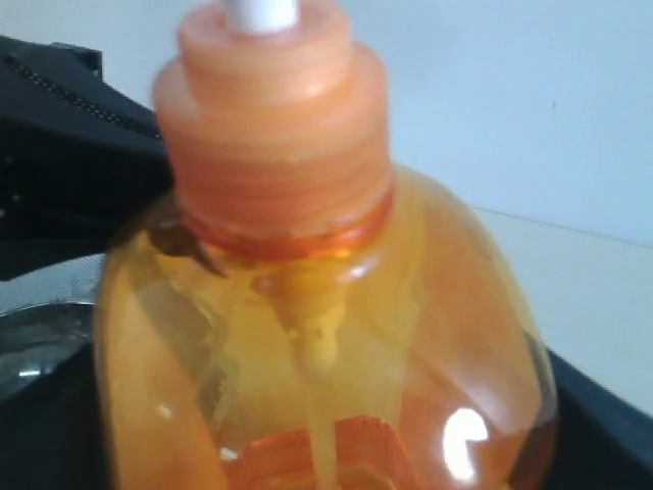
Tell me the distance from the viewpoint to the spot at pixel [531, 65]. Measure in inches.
13.5 in
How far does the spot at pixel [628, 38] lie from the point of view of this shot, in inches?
12.1 in
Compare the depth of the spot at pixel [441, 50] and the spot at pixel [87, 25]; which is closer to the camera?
the spot at pixel [441, 50]
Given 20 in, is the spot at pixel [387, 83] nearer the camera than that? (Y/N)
Y
